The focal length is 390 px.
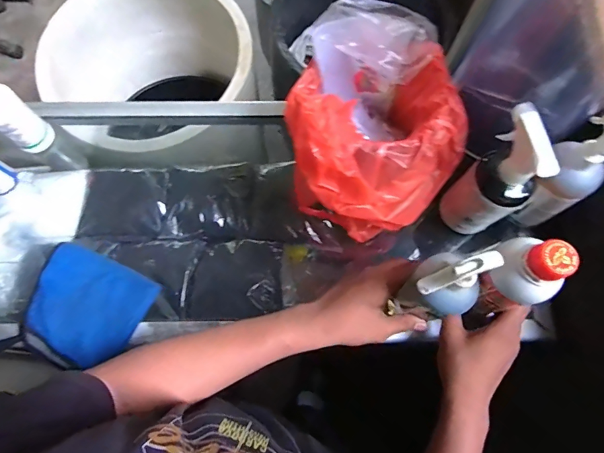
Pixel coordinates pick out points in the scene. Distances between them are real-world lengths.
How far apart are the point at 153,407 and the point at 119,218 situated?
47.4cm

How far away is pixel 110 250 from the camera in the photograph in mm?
752

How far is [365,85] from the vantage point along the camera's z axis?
0.534 meters

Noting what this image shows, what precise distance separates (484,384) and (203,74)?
1243mm

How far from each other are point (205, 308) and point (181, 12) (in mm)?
888

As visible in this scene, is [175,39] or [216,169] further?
[175,39]

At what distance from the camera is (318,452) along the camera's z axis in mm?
461

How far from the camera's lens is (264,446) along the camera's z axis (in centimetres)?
36.7

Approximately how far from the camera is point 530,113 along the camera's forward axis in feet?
1.300

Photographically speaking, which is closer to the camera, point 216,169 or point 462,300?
point 462,300

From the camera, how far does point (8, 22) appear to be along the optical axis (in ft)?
6.307

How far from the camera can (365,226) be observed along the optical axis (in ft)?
1.734

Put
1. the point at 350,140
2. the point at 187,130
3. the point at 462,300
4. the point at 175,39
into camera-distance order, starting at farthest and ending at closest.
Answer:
1. the point at 175,39
2. the point at 187,130
3. the point at 350,140
4. the point at 462,300

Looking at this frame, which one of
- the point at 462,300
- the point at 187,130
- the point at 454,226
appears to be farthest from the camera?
the point at 187,130

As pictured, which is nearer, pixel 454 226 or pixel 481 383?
pixel 481 383

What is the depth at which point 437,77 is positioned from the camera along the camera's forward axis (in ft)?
1.521

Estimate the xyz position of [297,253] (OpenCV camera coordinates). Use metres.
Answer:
(-0.010, 0.064, 0.937)

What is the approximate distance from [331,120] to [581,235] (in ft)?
1.227

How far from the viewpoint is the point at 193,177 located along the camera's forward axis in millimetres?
788

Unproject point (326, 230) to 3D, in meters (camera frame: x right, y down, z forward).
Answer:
(0.046, 0.008, 0.755)

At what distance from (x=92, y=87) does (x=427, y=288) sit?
3.531 ft

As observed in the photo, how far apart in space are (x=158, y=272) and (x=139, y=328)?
9.28 inches

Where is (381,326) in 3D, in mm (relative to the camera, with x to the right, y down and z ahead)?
(91, 115, 451)
